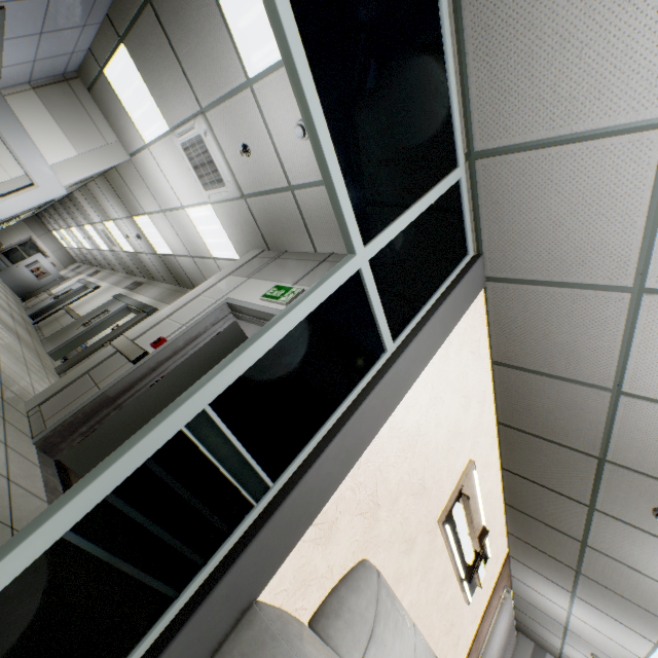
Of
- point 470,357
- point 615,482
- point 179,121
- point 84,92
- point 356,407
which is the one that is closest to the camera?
point 356,407

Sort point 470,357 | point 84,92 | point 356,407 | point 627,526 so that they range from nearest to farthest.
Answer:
1. point 356,407
2. point 470,357
3. point 627,526
4. point 84,92

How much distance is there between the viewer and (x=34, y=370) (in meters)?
5.23

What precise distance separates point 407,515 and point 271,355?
2.03 metres

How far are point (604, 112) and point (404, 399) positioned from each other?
77.2 inches

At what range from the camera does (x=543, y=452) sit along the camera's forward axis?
3.74 m

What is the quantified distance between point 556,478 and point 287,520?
3.75 meters

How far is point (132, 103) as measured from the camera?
4.69 metres

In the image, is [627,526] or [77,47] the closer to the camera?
[627,526]

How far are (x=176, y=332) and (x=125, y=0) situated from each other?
11.7ft

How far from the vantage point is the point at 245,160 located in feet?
12.8

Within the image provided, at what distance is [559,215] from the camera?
218 cm

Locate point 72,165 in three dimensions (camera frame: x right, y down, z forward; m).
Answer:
(-4.16, -2.66, 5.34)

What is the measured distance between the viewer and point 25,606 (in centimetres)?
100

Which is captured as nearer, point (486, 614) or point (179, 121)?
point (179, 121)

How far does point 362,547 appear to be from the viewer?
2.24 m

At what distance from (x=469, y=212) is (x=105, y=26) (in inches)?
193

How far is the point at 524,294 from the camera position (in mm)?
2684

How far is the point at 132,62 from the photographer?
4094 millimetres

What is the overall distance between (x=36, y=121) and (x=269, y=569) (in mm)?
6865

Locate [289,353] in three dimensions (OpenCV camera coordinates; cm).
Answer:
(-19, 11, 156)

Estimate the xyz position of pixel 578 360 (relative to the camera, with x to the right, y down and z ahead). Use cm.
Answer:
(208, 26, 274)

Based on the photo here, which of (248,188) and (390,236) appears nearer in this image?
(390,236)
